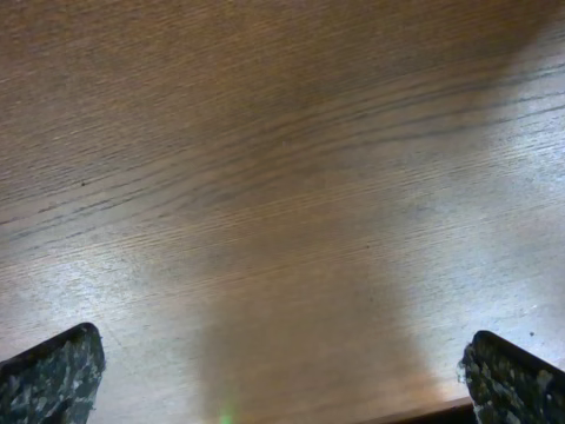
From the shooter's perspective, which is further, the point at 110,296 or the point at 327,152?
the point at 110,296

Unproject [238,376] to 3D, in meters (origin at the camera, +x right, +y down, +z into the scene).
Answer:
(-0.037, 0.138, 0.321)

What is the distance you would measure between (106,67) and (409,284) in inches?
9.14

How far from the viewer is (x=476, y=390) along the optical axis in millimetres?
92

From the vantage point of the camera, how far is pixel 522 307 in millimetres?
304

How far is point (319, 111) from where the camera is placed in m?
0.197

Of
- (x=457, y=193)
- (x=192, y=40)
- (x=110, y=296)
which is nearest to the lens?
(x=192, y=40)

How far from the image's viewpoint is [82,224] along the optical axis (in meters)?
0.224

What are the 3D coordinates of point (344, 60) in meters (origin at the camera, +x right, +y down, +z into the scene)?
(0.030, -0.073, 0.184)

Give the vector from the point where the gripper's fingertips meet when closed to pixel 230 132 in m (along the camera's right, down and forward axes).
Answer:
(-0.029, -0.075, 0.105)

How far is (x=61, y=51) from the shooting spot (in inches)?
6.77

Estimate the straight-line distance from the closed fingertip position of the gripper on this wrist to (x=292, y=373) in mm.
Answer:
254

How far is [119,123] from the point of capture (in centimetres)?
19.3

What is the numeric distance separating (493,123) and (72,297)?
281 millimetres

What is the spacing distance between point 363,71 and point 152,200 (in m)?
0.134

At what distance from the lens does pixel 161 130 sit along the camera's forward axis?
19.6 centimetres

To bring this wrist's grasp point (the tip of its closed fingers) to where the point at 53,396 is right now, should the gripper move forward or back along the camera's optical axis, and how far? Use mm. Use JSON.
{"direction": "back", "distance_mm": 19}

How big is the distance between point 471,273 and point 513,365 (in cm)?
21.7

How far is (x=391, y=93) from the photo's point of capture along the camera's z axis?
195 millimetres

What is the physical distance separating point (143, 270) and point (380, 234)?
0.155 m

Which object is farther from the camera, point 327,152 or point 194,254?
point 194,254

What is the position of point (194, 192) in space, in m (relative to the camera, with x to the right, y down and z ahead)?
(-0.049, -0.011, 0.218)

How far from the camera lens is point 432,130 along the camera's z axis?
0.208 metres

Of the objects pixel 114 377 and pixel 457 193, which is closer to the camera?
pixel 457 193

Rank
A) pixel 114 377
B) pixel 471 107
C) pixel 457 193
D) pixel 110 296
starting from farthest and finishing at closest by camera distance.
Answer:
pixel 114 377, pixel 110 296, pixel 457 193, pixel 471 107

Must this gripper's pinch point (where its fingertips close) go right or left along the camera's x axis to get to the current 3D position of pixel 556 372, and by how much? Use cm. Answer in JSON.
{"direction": "right", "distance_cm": 5.1}

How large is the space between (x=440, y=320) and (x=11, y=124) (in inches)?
12.31
